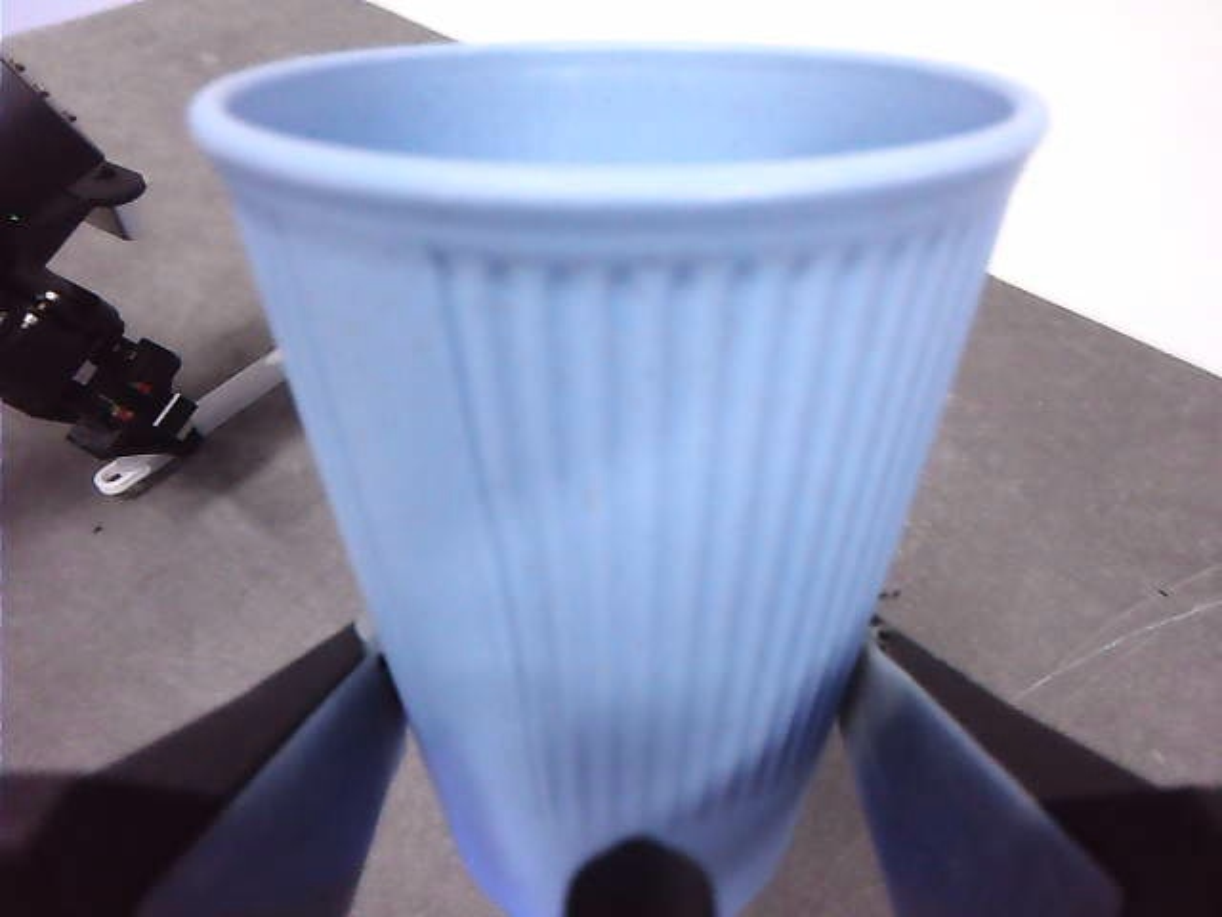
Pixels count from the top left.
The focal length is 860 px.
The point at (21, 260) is 6.2 inches above the table.
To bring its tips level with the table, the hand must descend 11.5 inches.
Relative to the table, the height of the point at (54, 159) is 7.7 inches.
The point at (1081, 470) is 0.0 inches above the table.
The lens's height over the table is 16.1 inches.
